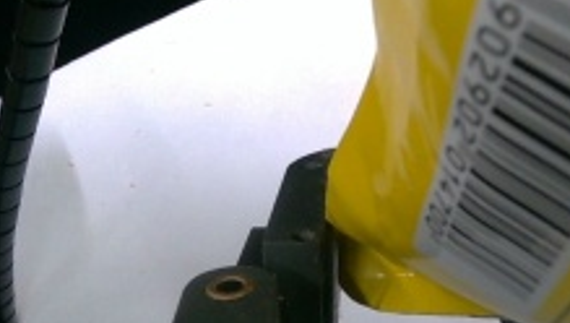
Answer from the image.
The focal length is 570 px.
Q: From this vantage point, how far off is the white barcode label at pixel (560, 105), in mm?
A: 44 mm
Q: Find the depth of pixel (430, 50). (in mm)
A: 52 mm
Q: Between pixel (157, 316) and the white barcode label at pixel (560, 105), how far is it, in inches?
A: 8.8 in
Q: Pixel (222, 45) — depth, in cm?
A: 36.1 cm
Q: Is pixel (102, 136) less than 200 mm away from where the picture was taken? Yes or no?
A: no
